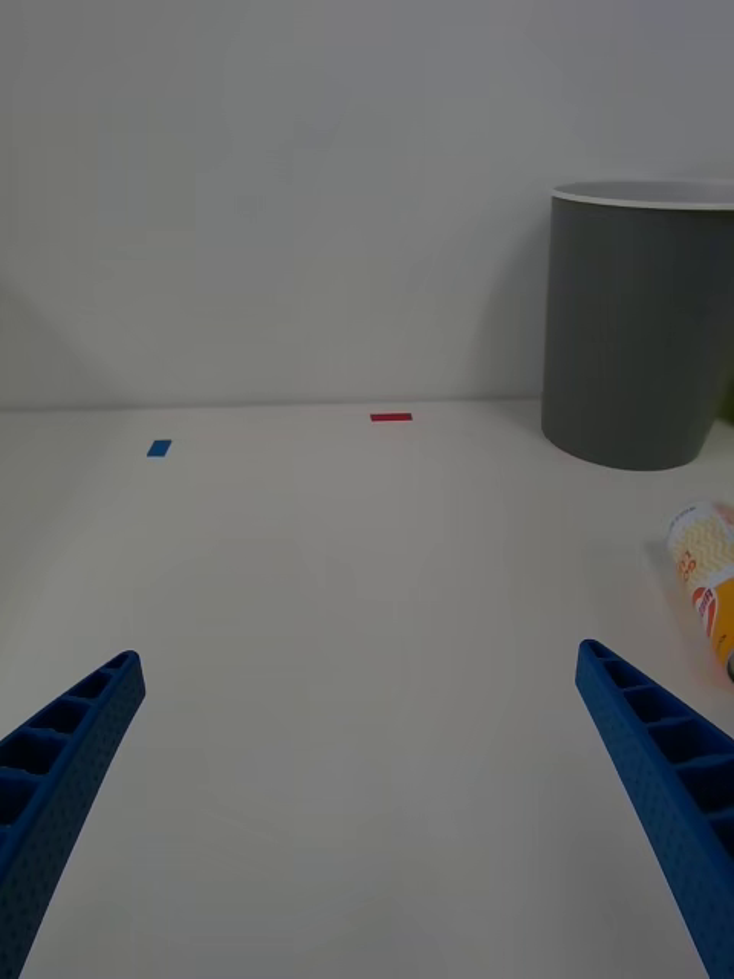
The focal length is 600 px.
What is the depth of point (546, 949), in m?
0.24
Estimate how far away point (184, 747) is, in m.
0.31
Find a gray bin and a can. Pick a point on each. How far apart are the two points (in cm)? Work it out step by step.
Gray bin: pixel (633, 338), depth ~ 49.0 cm
Can: pixel (708, 585), depth ~ 36.7 cm
Offset across the image ~ 18.3 cm
Depth offset = 49.0 - 36.7 = 12.3 cm
Straight-line distance = sqrt(offset across the image**2 + depth offset**2) = sqrt(18.3**2 + 12.3**2) = 22.0 cm
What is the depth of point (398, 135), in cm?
55.6
